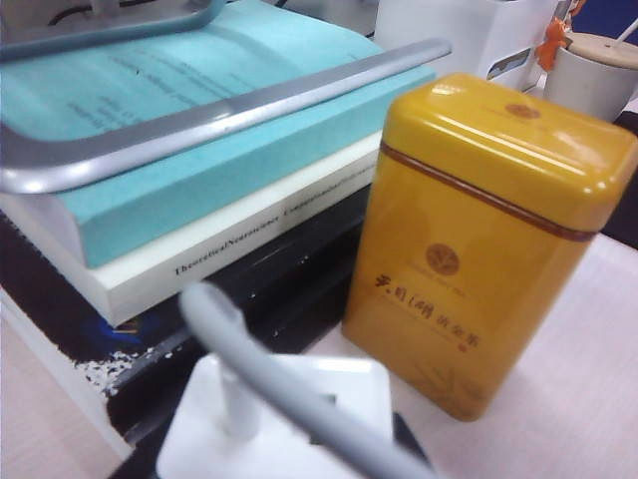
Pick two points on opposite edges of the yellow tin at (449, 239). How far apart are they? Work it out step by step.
True size ~ 13.9 cm
Edge pixels: (374, 355), (540, 100)
Apparent size = sqrt((540 - 374)**2 + (355 - 100)**2) = 304 px
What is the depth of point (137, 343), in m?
0.169
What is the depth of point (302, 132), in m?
0.224
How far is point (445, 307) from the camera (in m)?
0.188
